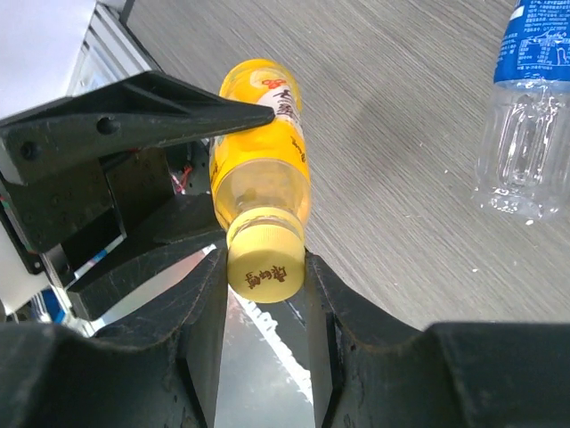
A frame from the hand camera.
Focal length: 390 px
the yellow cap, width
2.7 centimetres
